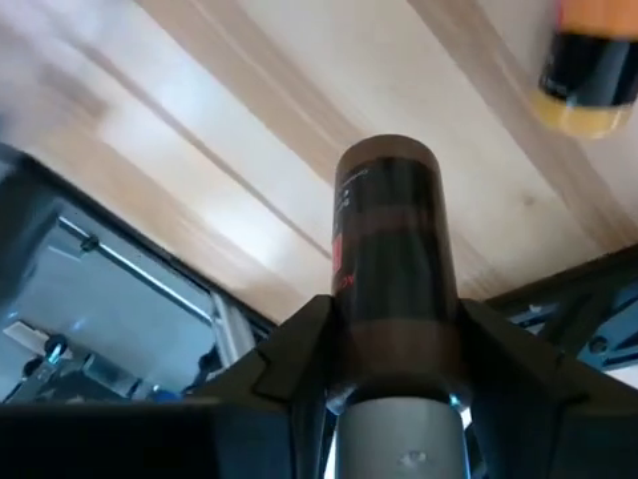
### From the camera, how far is point (386,365)? Roughly is fine.
8 centimetres

### is point (436,418) closer than 3.1 centimetres to the camera
(yes/no)
no

### ok so point (605,43) and point (367,285), which one is further away from the camera in this shot
point (605,43)

### Which is farther out, point (604,377) or point (168,258)?
point (168,258)

### Could you estimate how far point (618,198) is from the camera? Roughly is fine.
19 centimetres

